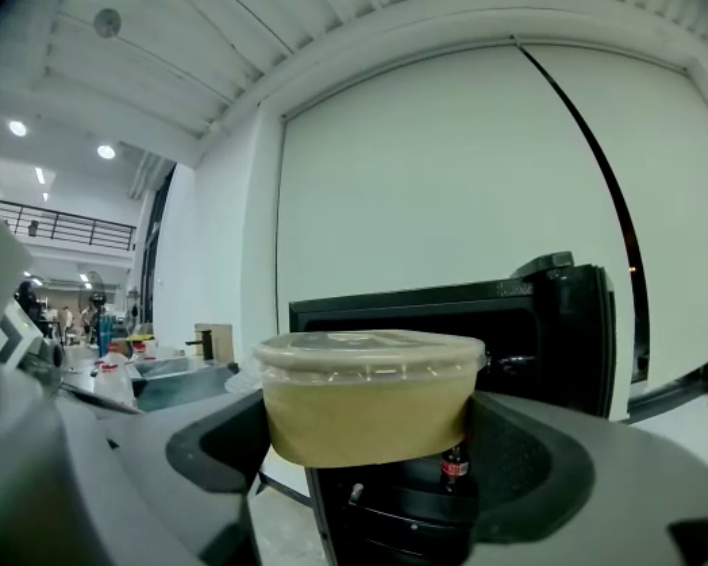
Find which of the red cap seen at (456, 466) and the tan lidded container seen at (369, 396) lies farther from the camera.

the red cap

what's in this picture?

A gripper's two fingers hold a yellowish-tan container with a clear lid in front of an open black appliance that looks like a mini fridge, with a cluttered counter and a bright, high-ceilinged room behind.

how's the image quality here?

It's reasonably lit but a bit soft, with strong fisheye distortion and a slight green tint.

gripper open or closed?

Closed on a container

